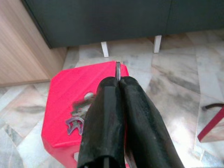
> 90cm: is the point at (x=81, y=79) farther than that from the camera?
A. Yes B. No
B. No
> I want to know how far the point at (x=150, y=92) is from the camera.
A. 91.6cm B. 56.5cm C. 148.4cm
A. 91.6cm
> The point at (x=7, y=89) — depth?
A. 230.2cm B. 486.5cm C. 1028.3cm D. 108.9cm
D. 108.9cm
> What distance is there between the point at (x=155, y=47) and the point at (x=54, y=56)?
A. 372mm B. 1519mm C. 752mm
C. 752mm
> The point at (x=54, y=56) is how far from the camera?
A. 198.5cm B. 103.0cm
B. 103.0cm
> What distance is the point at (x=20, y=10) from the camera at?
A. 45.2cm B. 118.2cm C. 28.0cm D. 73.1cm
D. 73.1cm
